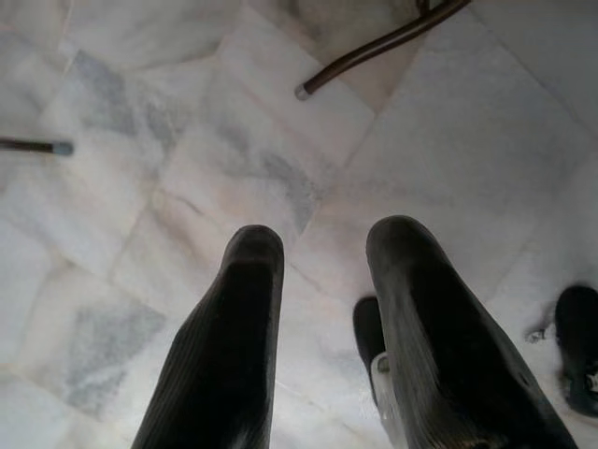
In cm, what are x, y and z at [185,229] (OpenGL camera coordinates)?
(-20.6, -0.6, -69.3)

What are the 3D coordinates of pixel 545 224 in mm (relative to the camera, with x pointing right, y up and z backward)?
(397, 4, -624)

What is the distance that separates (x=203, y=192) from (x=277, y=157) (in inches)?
5.79

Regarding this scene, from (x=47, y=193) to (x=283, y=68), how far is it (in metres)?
0.50

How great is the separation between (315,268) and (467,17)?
19.36 inches

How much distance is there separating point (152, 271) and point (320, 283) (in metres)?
0.31

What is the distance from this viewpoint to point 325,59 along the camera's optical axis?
663mm

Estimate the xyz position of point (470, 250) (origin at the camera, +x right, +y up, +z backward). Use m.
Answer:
(0.280, -0.040, -0.637)

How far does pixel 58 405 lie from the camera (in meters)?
0.73

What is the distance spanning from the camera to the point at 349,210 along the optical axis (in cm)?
65.6

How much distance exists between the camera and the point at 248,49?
2.237 ft

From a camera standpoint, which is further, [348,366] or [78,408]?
[78,408]

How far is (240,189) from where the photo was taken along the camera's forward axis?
26.77 inches

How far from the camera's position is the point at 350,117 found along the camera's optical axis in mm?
656

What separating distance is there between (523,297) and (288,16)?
621mm

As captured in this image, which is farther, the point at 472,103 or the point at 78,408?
the point at 78,408

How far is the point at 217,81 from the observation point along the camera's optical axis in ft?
2.25

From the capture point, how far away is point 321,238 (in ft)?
2.18

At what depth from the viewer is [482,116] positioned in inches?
24.88

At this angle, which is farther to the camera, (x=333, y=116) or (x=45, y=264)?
(x=45, y=264)

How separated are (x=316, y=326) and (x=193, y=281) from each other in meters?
0.23
